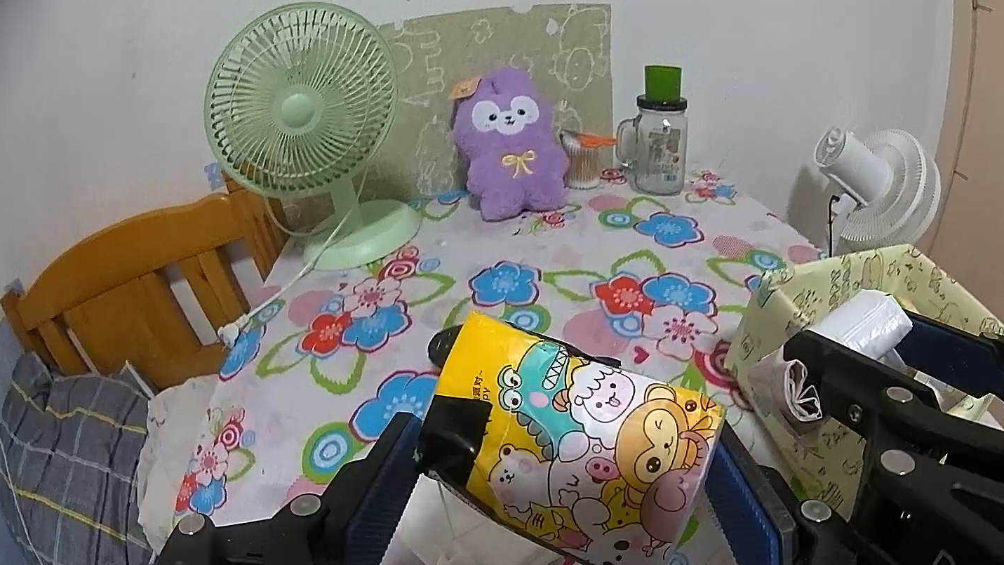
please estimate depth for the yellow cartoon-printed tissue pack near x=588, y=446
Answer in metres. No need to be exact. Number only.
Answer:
0.10
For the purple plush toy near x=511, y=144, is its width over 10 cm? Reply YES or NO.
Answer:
YES
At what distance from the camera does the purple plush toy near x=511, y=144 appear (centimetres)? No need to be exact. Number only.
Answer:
53
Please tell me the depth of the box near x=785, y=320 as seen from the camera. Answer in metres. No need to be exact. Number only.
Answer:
0.24
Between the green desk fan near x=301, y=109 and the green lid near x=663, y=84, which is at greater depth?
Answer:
green lid
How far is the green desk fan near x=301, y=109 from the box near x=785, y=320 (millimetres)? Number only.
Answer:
444
